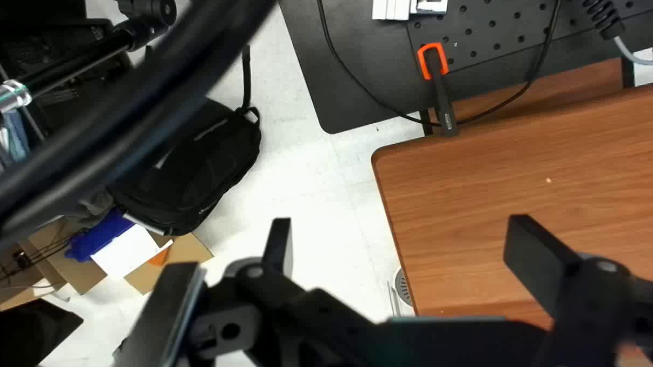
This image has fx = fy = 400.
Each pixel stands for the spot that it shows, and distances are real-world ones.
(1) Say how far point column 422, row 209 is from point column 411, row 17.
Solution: A string stretched from point column 422, row 209 to point column 411, row 17 would measure 27.4 centimeters.
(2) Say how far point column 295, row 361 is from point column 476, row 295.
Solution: A string stretched from point column 295, row 361 to point column 476, row 295 would measure 61.2 centimeters.
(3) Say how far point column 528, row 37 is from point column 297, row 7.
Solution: A string stretched from point column 528, row 37 to point column 297, row 7 would measure 30.5 centimeters.
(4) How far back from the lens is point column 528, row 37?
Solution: The depth at point column 528, row 37 is 50.4 centimeters.
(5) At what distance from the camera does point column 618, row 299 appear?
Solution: In camera coordinates, point column 618, row 299 has a depth of 9.3 centimeters.
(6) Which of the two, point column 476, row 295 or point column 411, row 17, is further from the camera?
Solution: Of point column 476, row 295 and point column 411, row 17, the more remote from the camera is point column 476, row 295.
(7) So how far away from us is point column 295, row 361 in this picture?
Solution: Looking through the camera, point column 295, row 361 is about 9.7 centimeters away.
